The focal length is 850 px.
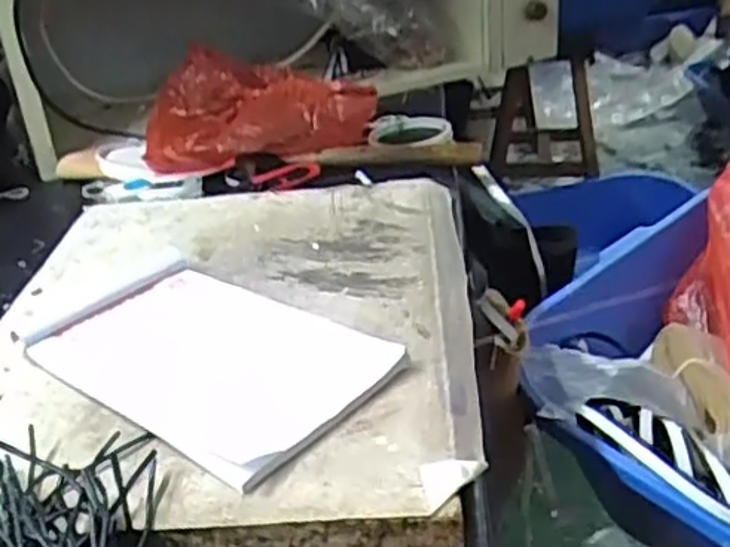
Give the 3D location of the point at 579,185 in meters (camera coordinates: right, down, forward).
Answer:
(0.485, -0.201, 1.956)

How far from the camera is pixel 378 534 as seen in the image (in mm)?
382

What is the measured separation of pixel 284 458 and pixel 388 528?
6.3 cm

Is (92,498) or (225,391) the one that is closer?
(92,498)

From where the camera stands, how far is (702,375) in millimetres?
706

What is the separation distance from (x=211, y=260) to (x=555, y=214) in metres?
1.49

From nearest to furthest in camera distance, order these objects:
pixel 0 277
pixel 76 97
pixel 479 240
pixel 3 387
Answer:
1. pixel 3 387
2. pixel 0 277
3. pixel 479 240
4. pixel 76 97

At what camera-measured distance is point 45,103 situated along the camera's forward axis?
88.7cm

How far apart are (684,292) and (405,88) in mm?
457

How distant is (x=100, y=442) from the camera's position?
1.458 ft

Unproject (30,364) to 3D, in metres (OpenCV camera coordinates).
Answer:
(-0.205, 0.056, 0.511)

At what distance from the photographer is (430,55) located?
1074mm

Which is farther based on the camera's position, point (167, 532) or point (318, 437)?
point (318, 437)

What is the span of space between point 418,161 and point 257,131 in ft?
0.52

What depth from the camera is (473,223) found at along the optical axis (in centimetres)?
77.4

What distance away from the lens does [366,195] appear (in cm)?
70.1

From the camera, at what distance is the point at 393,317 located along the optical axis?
52.6cm

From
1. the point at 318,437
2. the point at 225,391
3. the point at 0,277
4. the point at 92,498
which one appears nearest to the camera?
the point at 92,498

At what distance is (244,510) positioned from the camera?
0.39 m

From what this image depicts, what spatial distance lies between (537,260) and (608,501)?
24.3cm

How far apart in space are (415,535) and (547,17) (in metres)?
0.81

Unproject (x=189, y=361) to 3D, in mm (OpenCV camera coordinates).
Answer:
(-120, 61, 577)
